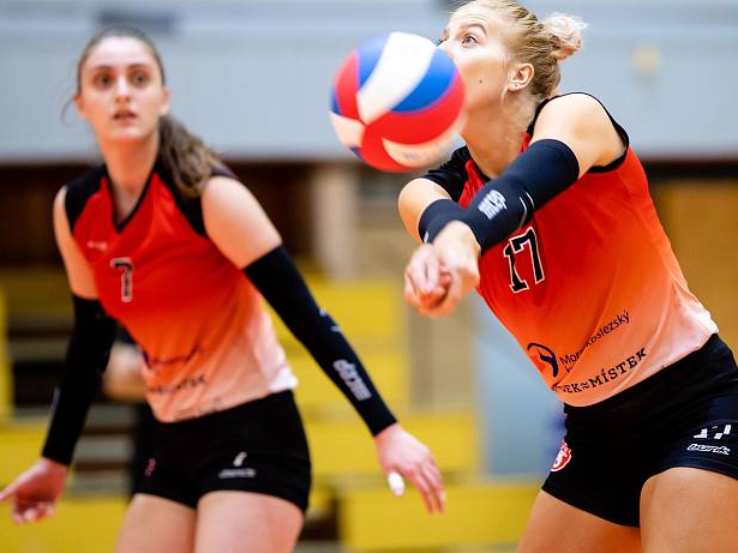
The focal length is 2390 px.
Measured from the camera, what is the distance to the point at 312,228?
56.5ft

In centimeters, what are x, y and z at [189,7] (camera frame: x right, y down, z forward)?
(-115, -172, 1527)

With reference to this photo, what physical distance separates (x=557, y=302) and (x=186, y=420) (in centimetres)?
145

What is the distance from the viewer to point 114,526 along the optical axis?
1329 centimetres

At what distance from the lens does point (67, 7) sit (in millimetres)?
15001

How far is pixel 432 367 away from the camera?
1683cm

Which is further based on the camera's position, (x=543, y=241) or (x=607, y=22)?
(x=607, y=22)

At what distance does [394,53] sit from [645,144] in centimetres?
1069

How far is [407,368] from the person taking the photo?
1686 centimetres

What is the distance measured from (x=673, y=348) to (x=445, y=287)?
1.48 metres

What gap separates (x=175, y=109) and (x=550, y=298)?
9472 mm

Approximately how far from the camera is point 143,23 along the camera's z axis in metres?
15.1

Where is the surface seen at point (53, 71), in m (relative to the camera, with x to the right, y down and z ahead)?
(-1.92, -1.25, 14.56)

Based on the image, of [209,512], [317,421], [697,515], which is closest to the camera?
[697,515]

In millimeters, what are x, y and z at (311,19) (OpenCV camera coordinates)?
(-376, -1677, 15623)

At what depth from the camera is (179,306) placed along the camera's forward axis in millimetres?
6556

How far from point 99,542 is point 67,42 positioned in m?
3.20

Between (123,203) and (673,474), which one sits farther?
(123,203)

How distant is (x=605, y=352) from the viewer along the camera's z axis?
5.42m

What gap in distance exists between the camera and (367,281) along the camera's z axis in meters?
17.2

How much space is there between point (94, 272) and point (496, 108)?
6.25 ft

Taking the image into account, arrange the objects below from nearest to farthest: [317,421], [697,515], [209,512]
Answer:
[697,515], [209,512], [317,421]

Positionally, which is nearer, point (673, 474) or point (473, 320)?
point (673, 474)
